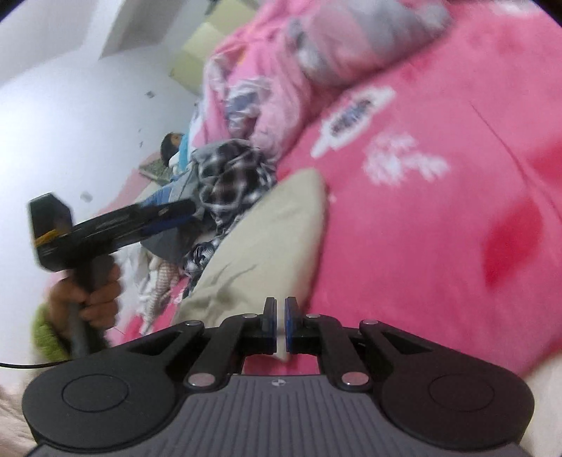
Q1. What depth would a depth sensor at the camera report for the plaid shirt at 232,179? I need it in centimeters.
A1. Roughly 69.4 cm

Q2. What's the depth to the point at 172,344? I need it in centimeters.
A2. Roughly 7.2 cm

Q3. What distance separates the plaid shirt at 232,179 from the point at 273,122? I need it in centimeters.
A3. Roughly 24.2 cm

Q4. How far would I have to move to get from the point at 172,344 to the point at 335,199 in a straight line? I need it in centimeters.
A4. Roughly 28.7 cm

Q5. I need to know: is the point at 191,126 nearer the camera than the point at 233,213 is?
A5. No

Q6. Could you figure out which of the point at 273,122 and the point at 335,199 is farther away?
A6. The point at 273,122

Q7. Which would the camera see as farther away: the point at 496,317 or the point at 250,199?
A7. The point at 250,199

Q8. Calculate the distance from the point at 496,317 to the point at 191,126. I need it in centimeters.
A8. Roughly 116.0 cm

